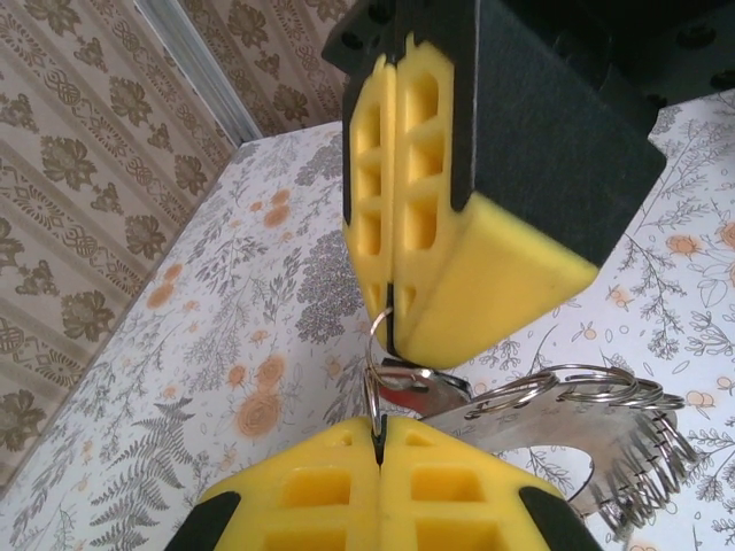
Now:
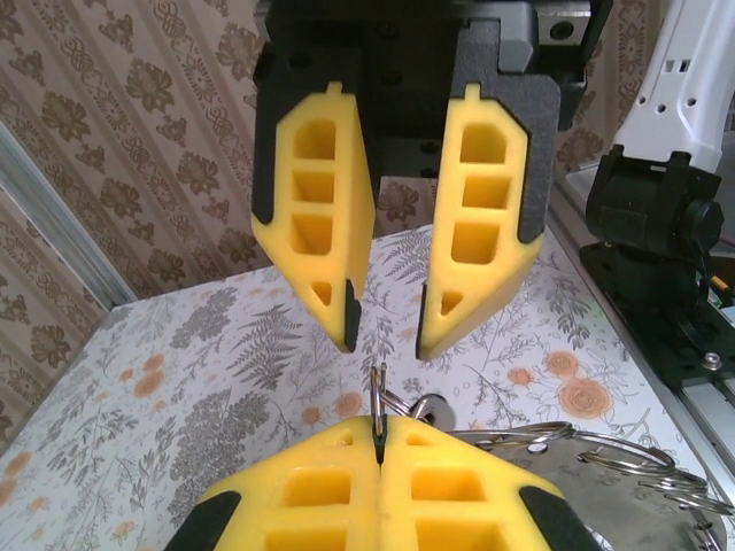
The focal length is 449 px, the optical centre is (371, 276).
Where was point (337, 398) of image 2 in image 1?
hidden
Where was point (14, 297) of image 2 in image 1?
[158, 125]
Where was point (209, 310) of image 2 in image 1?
[332, 150]
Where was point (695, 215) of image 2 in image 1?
moved
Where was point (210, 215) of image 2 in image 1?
hidden
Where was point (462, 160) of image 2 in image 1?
moved
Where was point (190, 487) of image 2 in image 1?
[314, 310]
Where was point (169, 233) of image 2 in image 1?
[294, 67]
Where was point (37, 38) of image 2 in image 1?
out of view
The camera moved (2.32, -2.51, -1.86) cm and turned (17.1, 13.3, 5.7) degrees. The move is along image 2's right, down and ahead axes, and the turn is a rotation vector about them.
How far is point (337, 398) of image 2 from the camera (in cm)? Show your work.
Same point in image 1: hidden, so can't triangulate
Depth by eye ≈ 44.8 cm
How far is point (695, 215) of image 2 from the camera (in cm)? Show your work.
Same point in image 1: it moved, so can't triangulate
Depth by eye ≈ 31.9 cm
